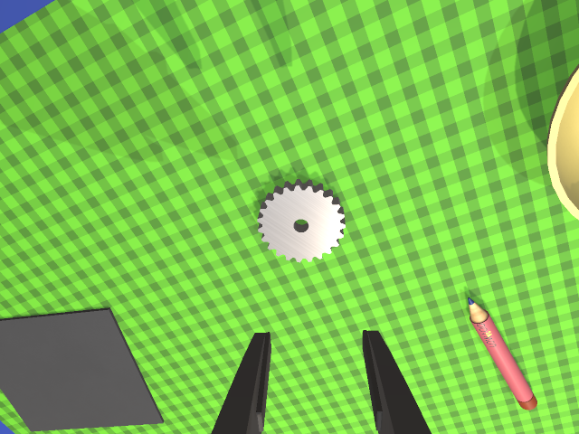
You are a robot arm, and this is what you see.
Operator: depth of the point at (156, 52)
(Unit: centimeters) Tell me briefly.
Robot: Maybe 18.4 cm.
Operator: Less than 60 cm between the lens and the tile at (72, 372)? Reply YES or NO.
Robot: YES
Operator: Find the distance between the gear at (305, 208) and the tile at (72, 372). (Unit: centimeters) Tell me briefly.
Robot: Best guess: 20.2 cm.
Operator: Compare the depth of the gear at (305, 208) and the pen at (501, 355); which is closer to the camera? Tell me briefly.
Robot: The gear sits closer.
